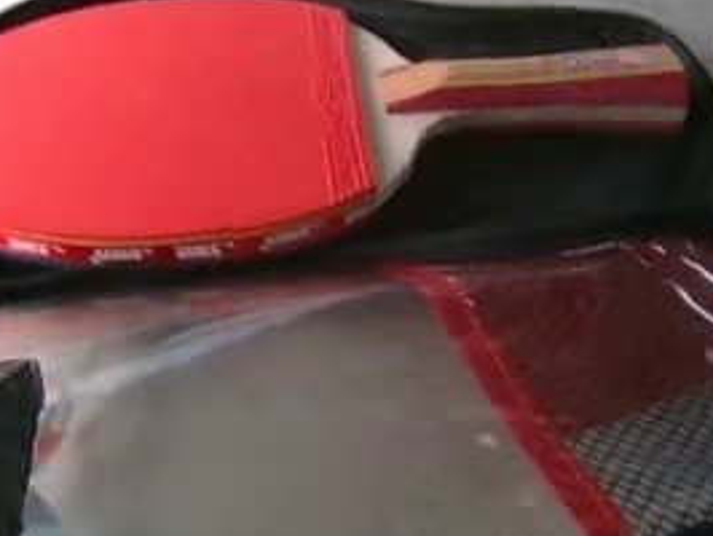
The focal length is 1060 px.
Find the depth of pixel 186,245. No need to be exact.
300 mm
Let me know the depth of pixel 481,124. No need to be exact.
351 mm
At what distance from the camera does pixel 376,255 appear? No need to be exact.
311 mm
Estimate the distance from the camera to pixel 556,250. No need to be exact.
312 mm
how far away is pixel 347,269 from pixel 556,250
No need to be exact.
61 mm
Please report the distance between the lens and pixel 175,280. No need to be exact.
302 mm
